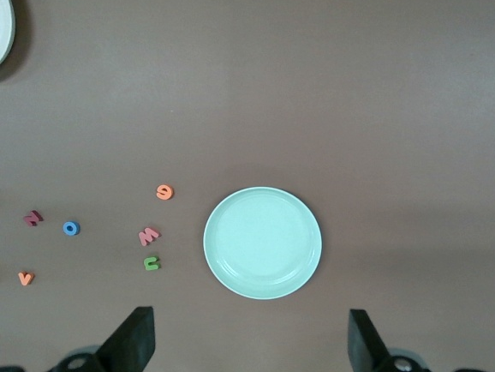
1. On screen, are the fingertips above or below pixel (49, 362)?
Above.
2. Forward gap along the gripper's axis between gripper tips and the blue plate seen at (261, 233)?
~40.4 centimeters.
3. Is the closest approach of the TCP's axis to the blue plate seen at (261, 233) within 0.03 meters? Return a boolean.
False
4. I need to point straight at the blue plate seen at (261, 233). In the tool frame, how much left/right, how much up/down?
1.0 centimeters left / 5.2 centimeters down.
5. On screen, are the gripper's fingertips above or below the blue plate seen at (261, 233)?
Below.
